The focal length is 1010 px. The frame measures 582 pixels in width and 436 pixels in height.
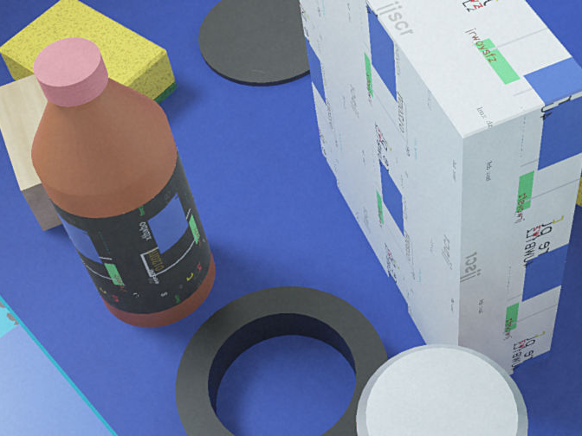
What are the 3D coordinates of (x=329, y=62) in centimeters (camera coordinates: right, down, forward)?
(1.9, -7.8, 50.9)

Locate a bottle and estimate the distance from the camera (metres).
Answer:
(119, 189), 0.473 metres

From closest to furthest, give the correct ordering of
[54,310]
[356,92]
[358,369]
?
[356,92] < [358,369] < [54,310]

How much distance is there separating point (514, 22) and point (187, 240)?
0.727 ft

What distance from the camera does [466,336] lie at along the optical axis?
47.3 centimetres

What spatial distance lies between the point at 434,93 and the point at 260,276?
0.238 m

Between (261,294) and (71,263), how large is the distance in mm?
129

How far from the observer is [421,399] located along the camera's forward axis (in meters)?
0.393

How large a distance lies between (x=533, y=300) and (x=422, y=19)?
154 millimetres

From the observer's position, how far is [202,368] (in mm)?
524

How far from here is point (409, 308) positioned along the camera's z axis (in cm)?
55.0

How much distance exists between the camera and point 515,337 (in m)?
0.495

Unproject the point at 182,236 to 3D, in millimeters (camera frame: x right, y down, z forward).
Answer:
(-56, 10, 527)

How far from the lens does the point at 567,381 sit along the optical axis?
521 mm

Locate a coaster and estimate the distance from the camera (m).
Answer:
(255, 41), 0.690 m

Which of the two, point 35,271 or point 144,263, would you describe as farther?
point 35,271

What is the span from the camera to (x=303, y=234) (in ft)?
1.955

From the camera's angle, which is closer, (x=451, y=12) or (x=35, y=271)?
(x=451, y=12)

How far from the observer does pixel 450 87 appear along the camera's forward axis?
37.0 cm
